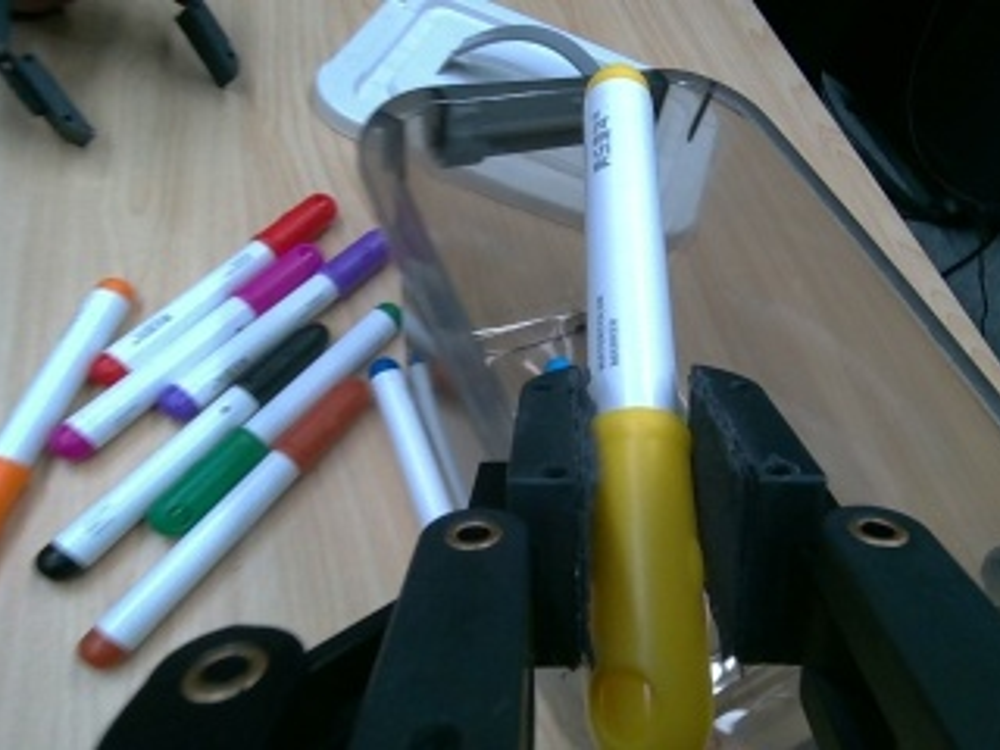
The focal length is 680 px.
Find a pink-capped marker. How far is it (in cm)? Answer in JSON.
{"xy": [123, 401], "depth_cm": 26.3}
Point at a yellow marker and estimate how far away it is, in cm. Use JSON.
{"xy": [651, 707], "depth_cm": 8.1}
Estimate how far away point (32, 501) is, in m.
0.249
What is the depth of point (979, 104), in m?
1.457
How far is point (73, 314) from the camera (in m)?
0.290
